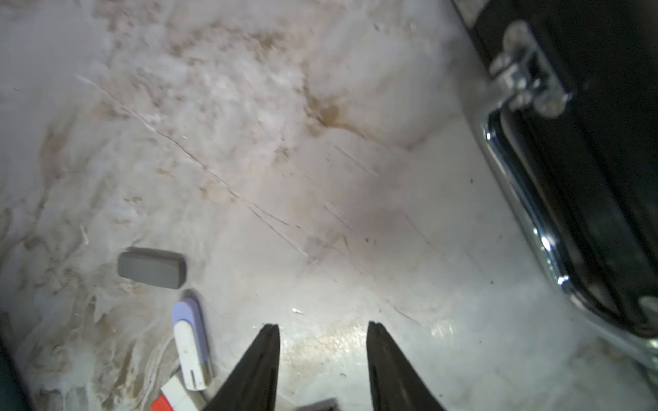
L/R offset to the white rectangular plastic flash drive @ (x=186, y=313) from the tips?
Answer:
With respect to the gripper tips, the lateral displacement of the white rectangular plastic flash drive @ (x=186, y=313) is 3.7 inches left.
Along the approach direction, how far must the gripper still advance to reach the white rectangular plastic flash drive @ (x=186, y=313)?
Answer:
The fingertips would draw level with the white rectangular plastic flash drive @ (x=186, y=313) after a forward move of 1.8 inches.
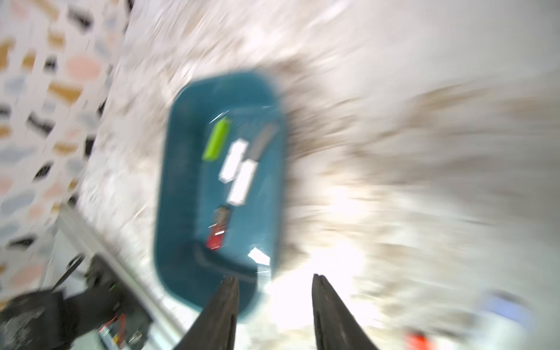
L/R offset to the white rectangular plastic flash drive @ (x=238, y=147) from the tips?
Answer:
With respect to the gripper tips, the lateral displacement of the white rectangular plastic flash drive @ (x=238, y=147) is 2.1 inches left.
Along the approach direction, how far must the gripper still advance to reach the white rectangular plastic flash drive @ (x=238, y=147)?
Answer:
The fingertips would draw level with the white rectangular plastic flash drive @ (x=238, y=147) after a forward move of 7.7 inches.
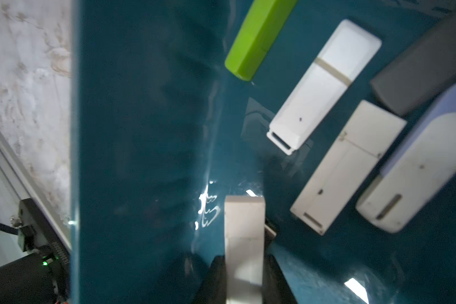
L/R offset to the white rectangular plastic flash drive @ (x=351, y=46) from the tips?
Answer:
With respect to the gripper tips, the lateral displacement of the white rectangular plastic flash drive @ (x=351, y=46) is 1.6 inches right.
Along the approach direction, how far must the gripper still advance to reach the white rectangular plastic flash drive @ (x=351, y=46)?
Answer:
The fingertips would draw level with the white rectangular plastic flash drive @ (x=351, y=46) after a forward move of 0.9 inches.
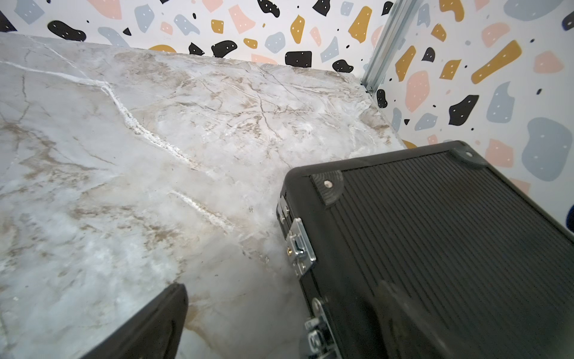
L/R offset to the black case @ (x=441, y=272) from the tips?
Answer:
With respect to the gripper tips, the lateral displacement of the black case @ (x=441, y=272) is 3.5 inches right.
Along the approach direction, how far must the gripper still advance to reach the black case @ (x=441, y=272)?
Answer:
The fingertips would draw level with the black case @ (x=441, y=272) after a forward move of 0.7 inches.
